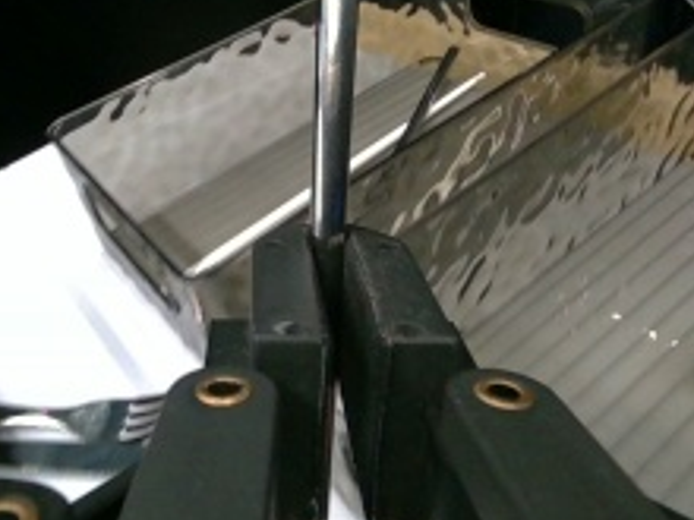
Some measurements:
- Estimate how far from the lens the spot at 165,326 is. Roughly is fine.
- 0.32 m
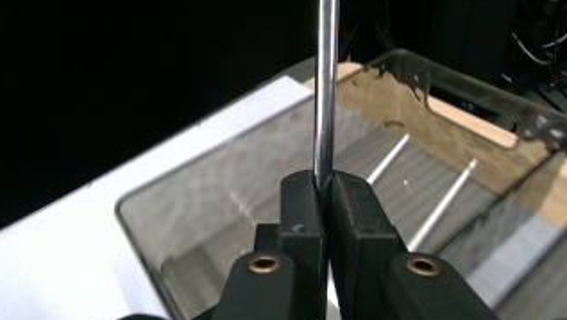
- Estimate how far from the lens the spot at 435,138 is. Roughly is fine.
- 0.35 m
